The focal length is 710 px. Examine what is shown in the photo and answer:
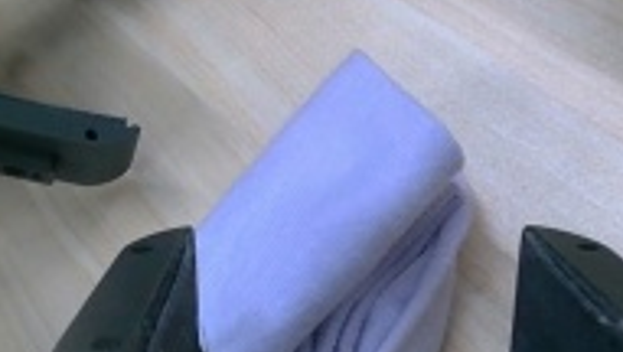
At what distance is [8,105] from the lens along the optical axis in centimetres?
16.5

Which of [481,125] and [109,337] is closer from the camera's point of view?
[109,337]

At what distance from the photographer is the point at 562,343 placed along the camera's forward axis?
0.275 ft

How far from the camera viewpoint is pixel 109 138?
6.66 inches

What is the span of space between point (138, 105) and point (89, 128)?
0.04 m

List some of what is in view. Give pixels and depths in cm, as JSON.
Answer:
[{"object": "cloth", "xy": [324, 321], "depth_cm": 13.9}]

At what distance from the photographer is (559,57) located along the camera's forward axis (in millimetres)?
154

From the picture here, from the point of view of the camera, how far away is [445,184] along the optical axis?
0.432ft

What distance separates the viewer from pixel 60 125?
16.7 cm

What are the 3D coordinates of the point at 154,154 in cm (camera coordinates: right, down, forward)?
(-4.4, -0.6, 19.7)

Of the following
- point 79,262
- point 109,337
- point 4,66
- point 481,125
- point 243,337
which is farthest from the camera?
point 4,66

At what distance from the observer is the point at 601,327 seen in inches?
2.98

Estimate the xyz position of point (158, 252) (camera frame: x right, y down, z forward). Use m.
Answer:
(-0.020, 0.010, 0.090)

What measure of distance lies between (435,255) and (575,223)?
28 mm

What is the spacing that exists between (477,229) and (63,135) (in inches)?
3.81

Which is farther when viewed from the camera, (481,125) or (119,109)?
(119,109)

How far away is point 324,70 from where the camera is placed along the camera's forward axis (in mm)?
181

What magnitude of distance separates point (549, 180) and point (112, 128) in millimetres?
100
